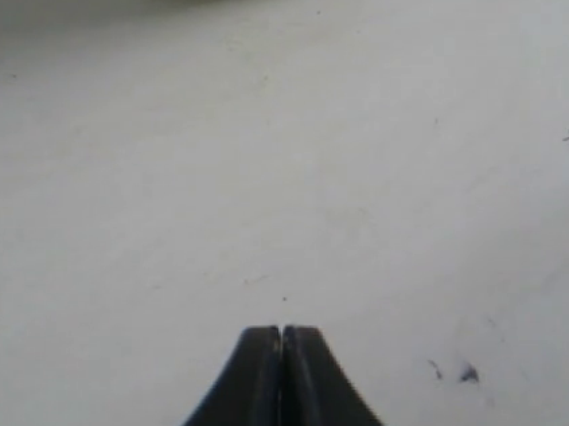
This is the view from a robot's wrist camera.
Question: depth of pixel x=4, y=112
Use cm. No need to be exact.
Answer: 34 cm.

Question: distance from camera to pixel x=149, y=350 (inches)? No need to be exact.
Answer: 12 in.

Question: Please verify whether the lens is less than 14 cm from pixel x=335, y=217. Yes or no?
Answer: No.

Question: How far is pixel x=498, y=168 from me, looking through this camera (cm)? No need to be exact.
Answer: 32 cm.

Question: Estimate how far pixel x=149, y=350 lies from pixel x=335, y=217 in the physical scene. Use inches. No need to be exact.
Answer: 4 in.

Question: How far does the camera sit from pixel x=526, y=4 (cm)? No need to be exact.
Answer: 36 cm.

